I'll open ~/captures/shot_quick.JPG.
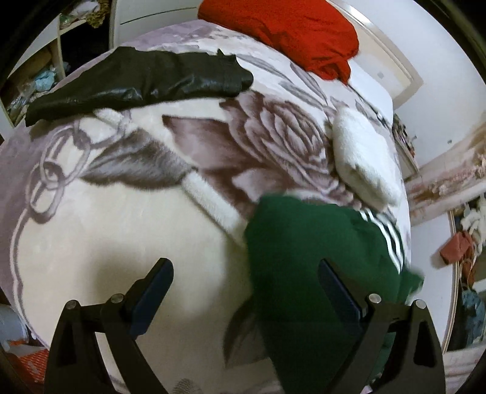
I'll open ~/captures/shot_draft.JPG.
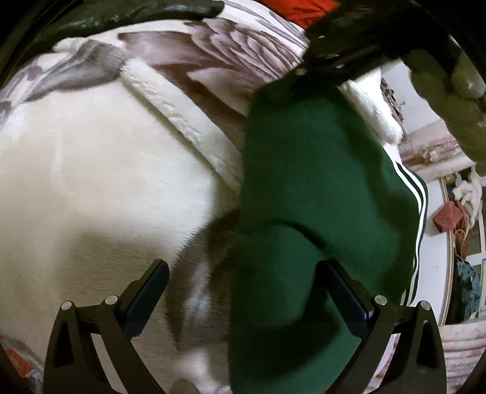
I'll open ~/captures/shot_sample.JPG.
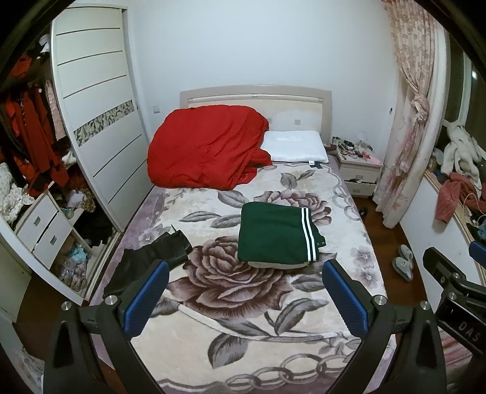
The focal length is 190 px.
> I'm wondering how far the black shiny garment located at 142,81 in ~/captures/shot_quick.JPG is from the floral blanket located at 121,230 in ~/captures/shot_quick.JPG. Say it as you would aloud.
twenty-eight centimetres
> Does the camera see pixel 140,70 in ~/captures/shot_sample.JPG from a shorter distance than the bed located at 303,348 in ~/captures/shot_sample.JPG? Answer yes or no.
no
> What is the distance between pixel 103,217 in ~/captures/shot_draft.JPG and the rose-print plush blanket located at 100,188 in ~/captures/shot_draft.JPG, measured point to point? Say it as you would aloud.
two centimetres
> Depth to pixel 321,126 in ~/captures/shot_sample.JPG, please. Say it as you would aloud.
one hundred thirty-nine centimetres
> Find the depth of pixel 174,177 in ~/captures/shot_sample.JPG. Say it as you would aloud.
one hundred fifteen centimetres
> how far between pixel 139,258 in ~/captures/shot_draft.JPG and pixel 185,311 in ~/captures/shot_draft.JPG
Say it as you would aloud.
six centimetres
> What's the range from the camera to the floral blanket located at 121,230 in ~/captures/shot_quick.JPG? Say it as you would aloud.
twenty centimetres
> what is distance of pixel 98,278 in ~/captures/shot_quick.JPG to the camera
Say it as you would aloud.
seventeen centimetres
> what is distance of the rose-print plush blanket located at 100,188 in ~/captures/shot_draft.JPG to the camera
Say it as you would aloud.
eleven centimetres
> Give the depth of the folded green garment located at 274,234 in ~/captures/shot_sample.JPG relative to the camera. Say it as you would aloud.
sixty-six centimetres
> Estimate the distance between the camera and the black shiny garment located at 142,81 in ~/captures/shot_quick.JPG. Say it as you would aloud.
twenty-six centimetres
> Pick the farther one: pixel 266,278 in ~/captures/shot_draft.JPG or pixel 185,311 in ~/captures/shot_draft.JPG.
pixel 185,311 in ~/captures/shot_draft.JPG
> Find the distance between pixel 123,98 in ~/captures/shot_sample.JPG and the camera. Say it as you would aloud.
one hundred twenty-five centimetres
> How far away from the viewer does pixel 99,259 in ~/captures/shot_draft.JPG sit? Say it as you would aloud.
ten centimetres
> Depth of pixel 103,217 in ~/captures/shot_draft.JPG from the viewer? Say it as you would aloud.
eleven centimetres
